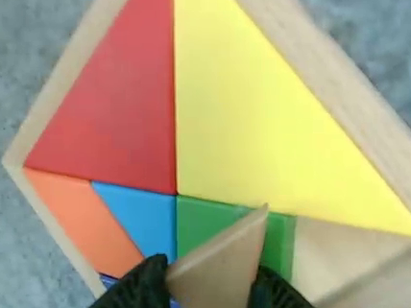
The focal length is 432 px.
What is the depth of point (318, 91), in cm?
10.2
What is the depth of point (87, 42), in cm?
13.1
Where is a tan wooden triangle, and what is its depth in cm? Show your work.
Pixel: (217, 275)
Edges: (168, 271), (250, 287)
Size in pixels = sqrt((250 - 168)^2 + (287 - 271)^2) = 84 px
Physical size: about 2.3 cm
Distance from the camera = focal length * physical size / size in pixels = 432 * 2.3 / 84 = 11.8 cm
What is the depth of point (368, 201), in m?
0.103
